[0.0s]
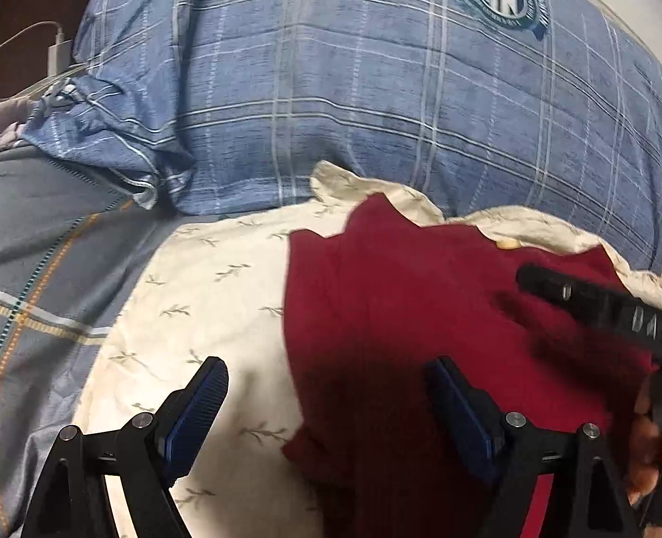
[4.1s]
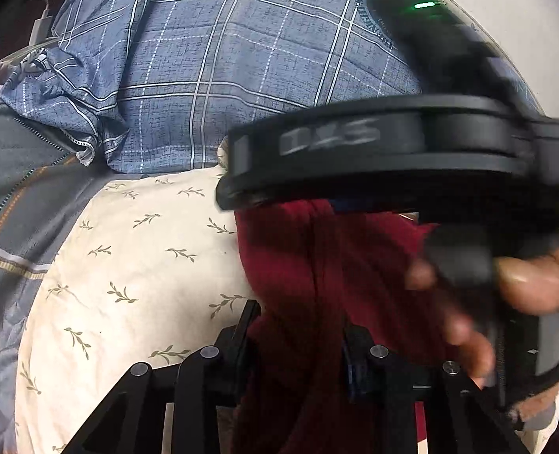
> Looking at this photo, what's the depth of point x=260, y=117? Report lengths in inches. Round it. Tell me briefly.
Maybe 11 inches.
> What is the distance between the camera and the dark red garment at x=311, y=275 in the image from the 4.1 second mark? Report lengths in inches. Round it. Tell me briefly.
Close to 5 inches.
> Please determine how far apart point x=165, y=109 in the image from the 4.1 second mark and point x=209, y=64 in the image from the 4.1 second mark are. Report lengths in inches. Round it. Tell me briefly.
Close to 3 inches.
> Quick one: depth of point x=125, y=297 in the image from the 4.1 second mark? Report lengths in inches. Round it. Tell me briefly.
About 5 inches.
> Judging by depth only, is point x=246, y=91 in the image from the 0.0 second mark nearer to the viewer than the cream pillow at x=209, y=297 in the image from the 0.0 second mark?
nope
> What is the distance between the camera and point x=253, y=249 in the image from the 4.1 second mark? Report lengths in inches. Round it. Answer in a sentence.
It's about 5 inches away.
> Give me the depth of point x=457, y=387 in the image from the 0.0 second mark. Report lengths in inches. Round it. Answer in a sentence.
Its depth is about 3 inches.
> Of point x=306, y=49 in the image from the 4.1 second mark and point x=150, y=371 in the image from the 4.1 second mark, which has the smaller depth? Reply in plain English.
Looks like point x=150, y=371 in the image from the 4.1 second mark.
